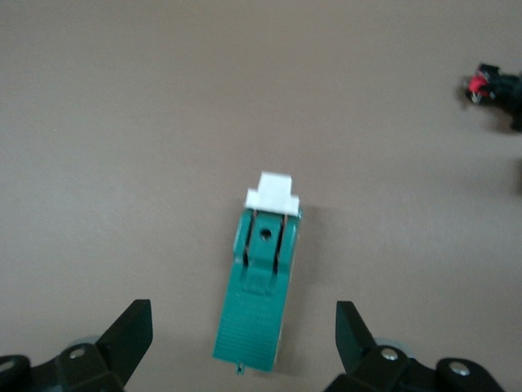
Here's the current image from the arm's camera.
the load switch at pixel (259, 306) est. width ... 4.3 cm
the load switch at pixel (259, 306) maximum length ... 13.9 cm
the load switch at pixel (259, 306) depth estimate ... 22.7 cm
